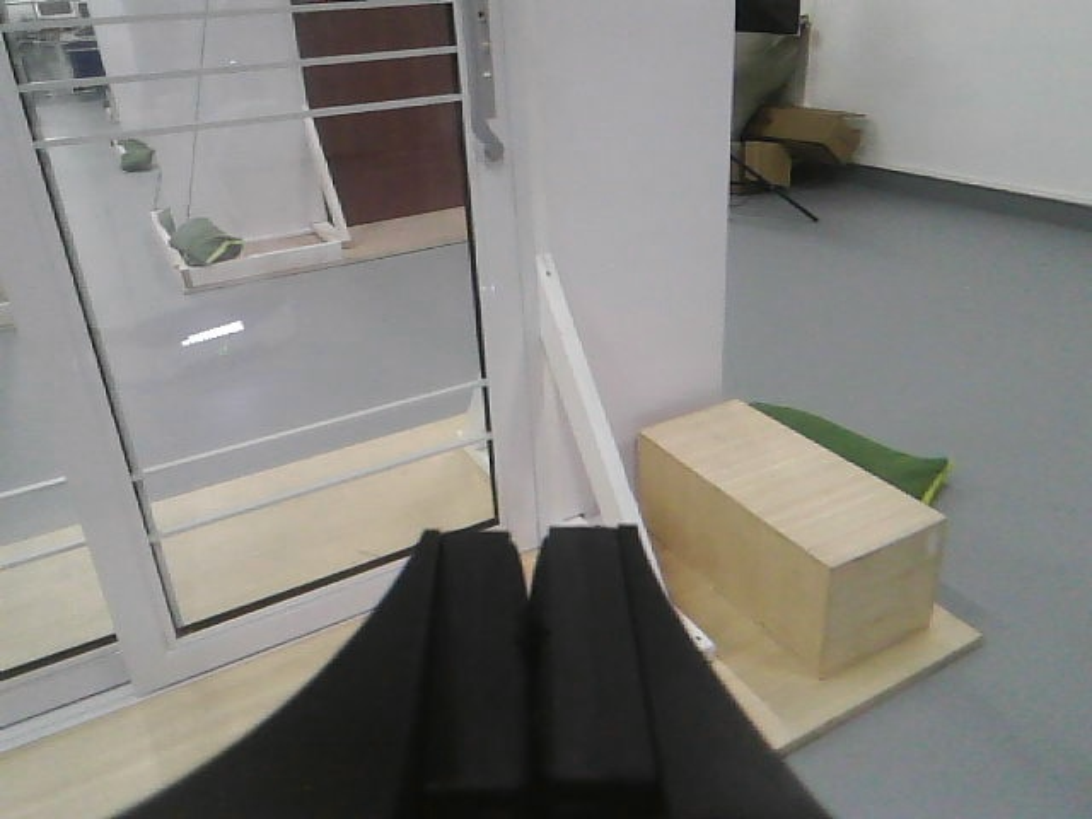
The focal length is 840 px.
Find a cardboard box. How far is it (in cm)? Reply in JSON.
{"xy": [802, 538], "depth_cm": 125.0}
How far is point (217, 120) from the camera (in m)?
1.119
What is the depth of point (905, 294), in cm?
277.7
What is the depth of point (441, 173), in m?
1.297
